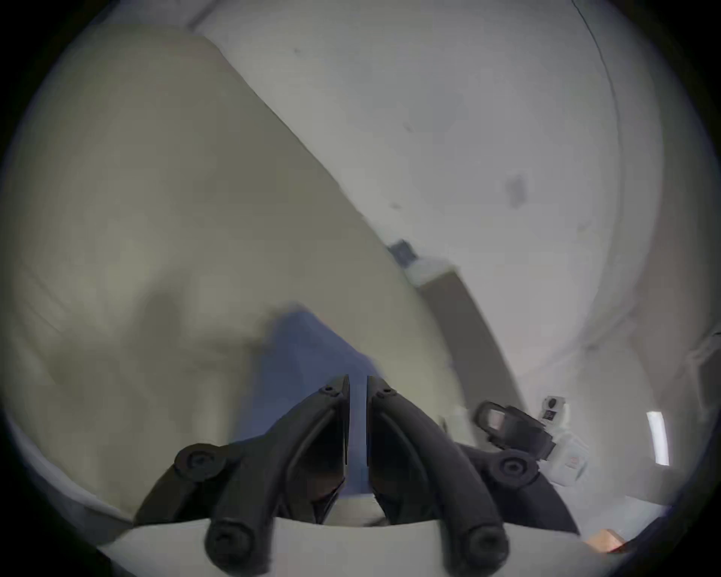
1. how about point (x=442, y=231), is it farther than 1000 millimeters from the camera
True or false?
true
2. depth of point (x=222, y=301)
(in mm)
Depth: 194 millimeters.
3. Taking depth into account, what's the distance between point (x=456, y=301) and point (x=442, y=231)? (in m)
Best guess: 0.454 meters.
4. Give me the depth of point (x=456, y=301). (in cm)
Maybe 123.2 centimeters.
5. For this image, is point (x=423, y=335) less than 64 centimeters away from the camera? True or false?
false
